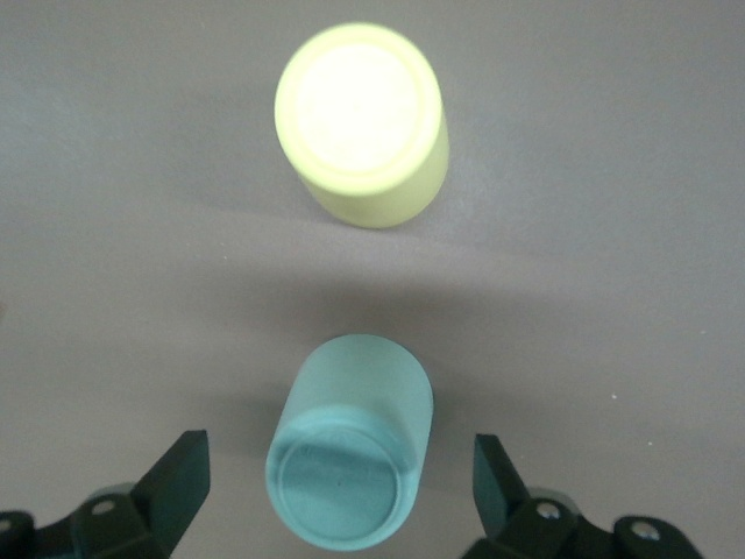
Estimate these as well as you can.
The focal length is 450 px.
Q: how much further does the gripper need to advance to be level with the mint cup at (362,397)
[metres] Digits only.
A: 0.008
Q: Sideways distance, fingertips to the mint cup at (362,397)? [metres] Digits only. Use signs: + is right.
A: 0.006
Q: fingertips—the yellow cup at (362,122) distance? [metres] Digits only.
A: 0.113
Q: Determine the vertical component, in the gripper camera image, of the mint cup at (362,397)'s offset from the gripper's pointing line. [metres] Digits only. Count up as positive.
A: 0.015
